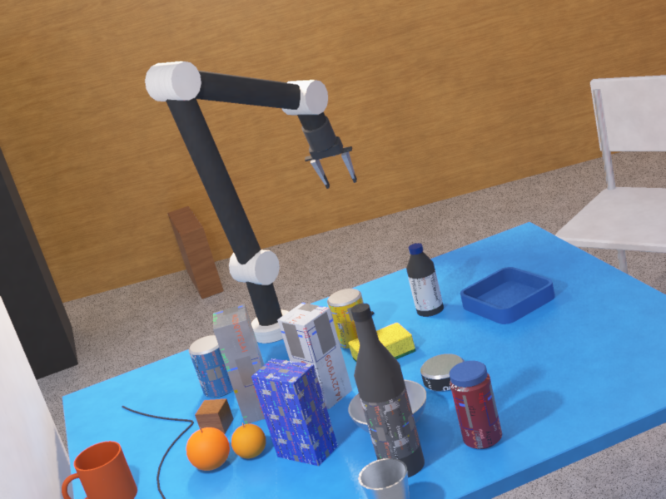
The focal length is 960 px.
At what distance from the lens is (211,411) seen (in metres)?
1.818

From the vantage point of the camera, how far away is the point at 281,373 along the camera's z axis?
162.6cm

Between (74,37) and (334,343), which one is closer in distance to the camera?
(334,343)

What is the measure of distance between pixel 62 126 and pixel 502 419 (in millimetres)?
3484

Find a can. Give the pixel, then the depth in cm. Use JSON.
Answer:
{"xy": [210, 367], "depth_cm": 193.2}

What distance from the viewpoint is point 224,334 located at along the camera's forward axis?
5.797 feet

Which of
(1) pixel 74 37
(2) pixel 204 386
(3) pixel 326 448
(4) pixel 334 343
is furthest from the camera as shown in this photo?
(1) pixel 74 37

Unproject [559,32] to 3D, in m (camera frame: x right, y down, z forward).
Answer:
(1.104, -1.059, 4.675)

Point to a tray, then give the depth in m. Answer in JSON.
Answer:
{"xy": [507, 294], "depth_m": 2.054}

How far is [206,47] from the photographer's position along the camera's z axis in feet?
14.902

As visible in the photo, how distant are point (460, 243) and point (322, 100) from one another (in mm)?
2332

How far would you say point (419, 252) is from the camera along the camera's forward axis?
2.018m

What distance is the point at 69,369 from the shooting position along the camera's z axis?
13.693ft

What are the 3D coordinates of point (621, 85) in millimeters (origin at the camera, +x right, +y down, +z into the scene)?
(941, -536, 3123)

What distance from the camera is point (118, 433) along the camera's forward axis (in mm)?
1929

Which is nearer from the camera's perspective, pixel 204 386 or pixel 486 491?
pixel 486 491

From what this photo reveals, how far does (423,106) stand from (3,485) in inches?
143.13

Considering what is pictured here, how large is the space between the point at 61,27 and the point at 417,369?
10.528ft

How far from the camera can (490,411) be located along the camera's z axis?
1.555 meters
